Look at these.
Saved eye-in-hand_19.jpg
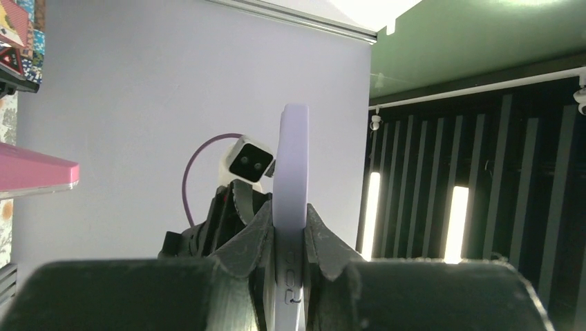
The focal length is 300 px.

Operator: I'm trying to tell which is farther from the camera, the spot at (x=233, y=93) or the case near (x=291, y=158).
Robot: the spot at (x=233, y=93)
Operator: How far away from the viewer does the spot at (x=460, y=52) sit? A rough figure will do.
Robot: 1569 mm
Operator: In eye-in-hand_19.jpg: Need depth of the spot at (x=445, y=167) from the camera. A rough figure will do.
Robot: 2171 mm
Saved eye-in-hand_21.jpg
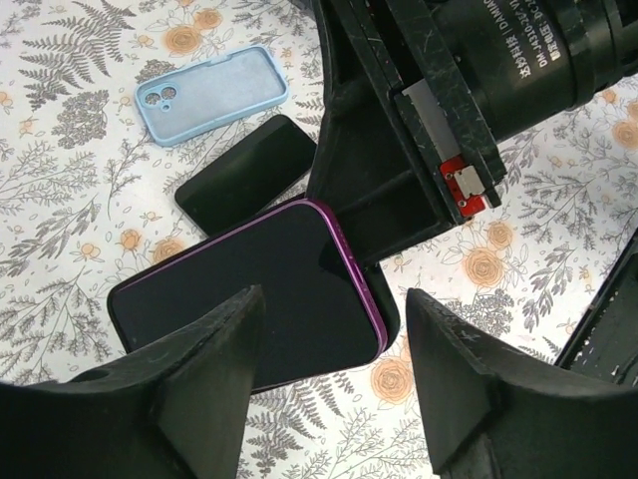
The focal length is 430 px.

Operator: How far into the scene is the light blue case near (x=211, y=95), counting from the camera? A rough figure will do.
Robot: 463 mm
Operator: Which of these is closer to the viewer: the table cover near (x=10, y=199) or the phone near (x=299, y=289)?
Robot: the phone
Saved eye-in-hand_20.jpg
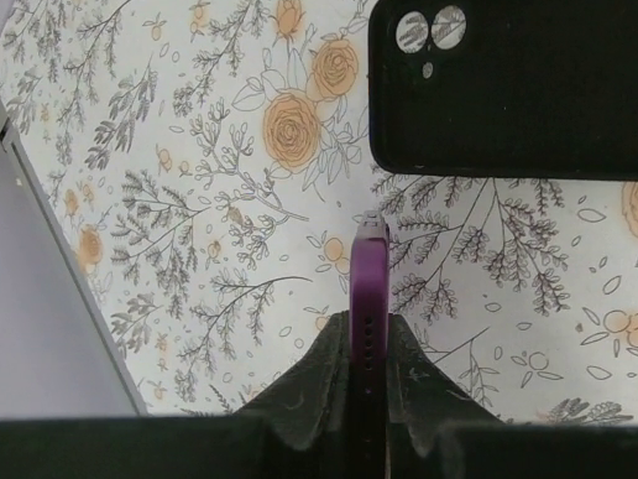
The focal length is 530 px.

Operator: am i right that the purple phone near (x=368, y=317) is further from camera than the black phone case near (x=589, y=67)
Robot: nope
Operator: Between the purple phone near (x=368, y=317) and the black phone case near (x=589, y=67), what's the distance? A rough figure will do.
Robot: 141 mm
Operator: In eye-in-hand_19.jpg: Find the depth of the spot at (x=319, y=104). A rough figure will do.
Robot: 944 mm
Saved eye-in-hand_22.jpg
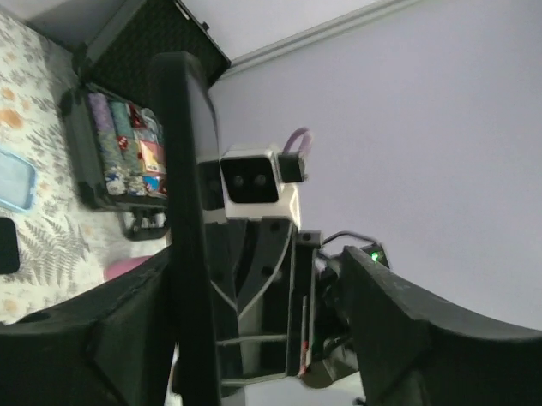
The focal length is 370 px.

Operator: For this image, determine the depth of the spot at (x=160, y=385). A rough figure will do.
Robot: 114 mm
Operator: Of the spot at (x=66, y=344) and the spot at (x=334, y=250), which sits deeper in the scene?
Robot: the spot at (x=334, y=250)
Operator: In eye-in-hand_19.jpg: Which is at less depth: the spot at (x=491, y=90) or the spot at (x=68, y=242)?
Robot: the spot at (x=68, y=242)
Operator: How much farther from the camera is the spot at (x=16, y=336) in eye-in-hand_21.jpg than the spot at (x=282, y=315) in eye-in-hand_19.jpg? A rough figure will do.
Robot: 263 mm
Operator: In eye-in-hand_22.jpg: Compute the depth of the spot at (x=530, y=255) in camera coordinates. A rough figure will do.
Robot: 776 mm
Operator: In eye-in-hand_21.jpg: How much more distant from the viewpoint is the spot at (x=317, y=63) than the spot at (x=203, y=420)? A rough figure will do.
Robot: 399 mm
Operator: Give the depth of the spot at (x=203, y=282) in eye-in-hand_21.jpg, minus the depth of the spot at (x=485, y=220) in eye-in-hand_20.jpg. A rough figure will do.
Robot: -30 mm
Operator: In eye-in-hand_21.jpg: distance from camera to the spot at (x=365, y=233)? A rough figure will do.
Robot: 166 mm
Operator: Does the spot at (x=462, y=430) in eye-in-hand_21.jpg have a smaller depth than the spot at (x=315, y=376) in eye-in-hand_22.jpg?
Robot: yep
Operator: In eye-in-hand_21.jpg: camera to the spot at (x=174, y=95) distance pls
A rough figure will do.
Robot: 461 mm
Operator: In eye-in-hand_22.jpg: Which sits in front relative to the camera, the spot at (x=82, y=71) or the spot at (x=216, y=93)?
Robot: the spot at (x=82, y=71)
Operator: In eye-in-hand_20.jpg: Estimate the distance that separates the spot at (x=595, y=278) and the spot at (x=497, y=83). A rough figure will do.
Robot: 85 mm
